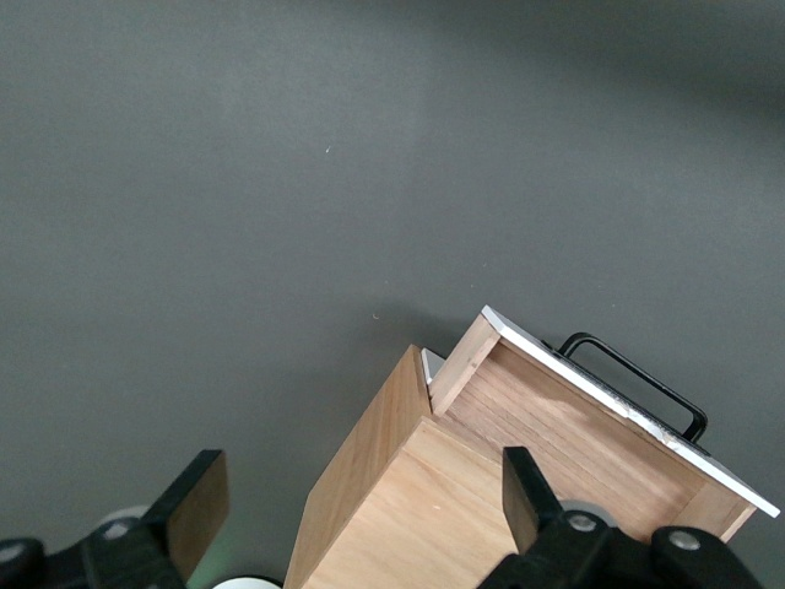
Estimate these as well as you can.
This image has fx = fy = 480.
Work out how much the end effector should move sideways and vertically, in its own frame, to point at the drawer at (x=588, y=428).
Right by 206 mm and down by 98 mm.
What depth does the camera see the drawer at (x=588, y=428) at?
485 mm.
